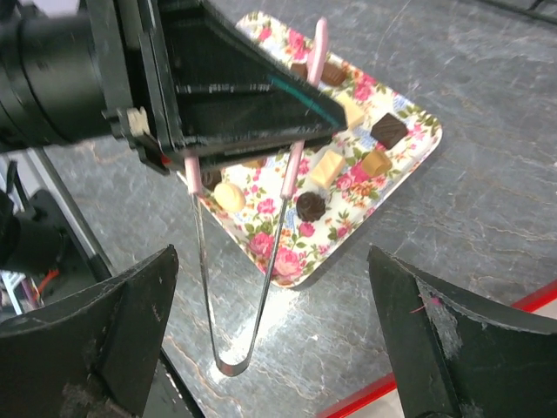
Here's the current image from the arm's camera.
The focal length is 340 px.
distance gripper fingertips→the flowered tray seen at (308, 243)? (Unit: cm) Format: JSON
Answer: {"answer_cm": 17.8}
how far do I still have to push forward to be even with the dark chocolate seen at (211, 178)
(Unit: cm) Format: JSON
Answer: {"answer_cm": 18.4}
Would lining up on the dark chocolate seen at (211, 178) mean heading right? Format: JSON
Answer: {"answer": false}
